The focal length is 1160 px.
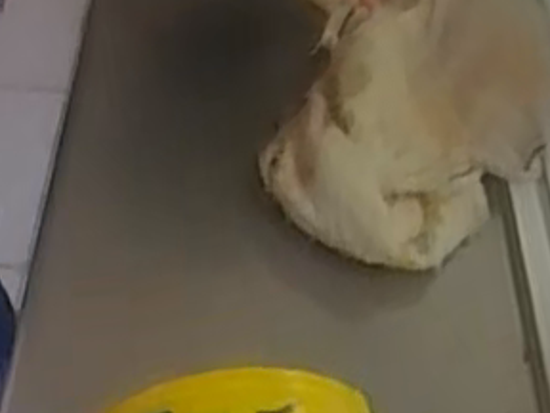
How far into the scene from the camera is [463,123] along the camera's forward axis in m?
0.50

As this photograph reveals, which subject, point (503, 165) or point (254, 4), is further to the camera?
point (254, 4)

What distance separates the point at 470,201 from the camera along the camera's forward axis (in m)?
0.47

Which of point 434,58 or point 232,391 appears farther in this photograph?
point 434,58

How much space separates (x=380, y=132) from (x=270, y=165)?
4.7cm

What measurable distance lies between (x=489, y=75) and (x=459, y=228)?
9.9cm

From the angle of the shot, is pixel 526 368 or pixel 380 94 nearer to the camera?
pixel 526 368

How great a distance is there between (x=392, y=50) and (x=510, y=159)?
2.83 inches

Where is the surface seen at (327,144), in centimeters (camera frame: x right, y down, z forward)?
(2.1, -2.5, 46.8)

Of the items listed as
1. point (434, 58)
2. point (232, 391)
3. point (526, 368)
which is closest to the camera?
point (232, 391)

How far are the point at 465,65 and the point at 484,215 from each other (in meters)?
0.09

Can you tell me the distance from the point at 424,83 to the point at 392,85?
0.81 inches

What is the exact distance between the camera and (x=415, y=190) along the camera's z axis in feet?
1.52

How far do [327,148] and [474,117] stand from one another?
7.8cm

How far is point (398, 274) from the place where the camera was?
45.2cm

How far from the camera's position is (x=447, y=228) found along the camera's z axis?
46.0cm

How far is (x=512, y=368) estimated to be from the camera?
16.66 inches

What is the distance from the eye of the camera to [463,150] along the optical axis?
1.607ft

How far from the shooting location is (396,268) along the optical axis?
44.6cm

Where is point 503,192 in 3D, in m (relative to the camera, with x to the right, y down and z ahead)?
(0.094, -0.006, 0.488)

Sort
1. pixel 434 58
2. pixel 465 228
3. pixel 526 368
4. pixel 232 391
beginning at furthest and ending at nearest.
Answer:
pixel 434 58, pixel 465 228, pixel 526 368, pixel 232 391

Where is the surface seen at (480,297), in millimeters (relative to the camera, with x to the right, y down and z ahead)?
(77, 34, 448)

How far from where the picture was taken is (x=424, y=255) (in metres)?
0.45
